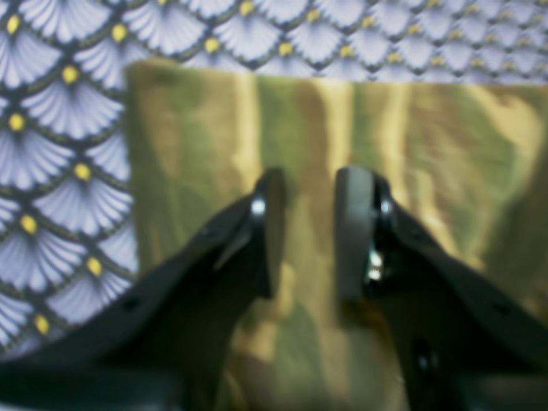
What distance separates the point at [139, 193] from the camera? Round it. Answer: The point at [139, 193] sits about 14 centimetres away.
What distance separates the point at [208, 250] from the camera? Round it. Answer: The point at [208, 250] sits about 8 centimetres away.
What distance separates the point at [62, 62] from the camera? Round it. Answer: The point at [62, 62] sits about 14 centimetres away.
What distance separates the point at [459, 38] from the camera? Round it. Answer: The point at [459, 38] sits about 20 centimetres away.
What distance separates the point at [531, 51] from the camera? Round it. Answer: The point at [531, 51] sits about 22 centimetres away.
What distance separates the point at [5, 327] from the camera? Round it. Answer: The point at [5, 327] sits about 13 centimetres away.
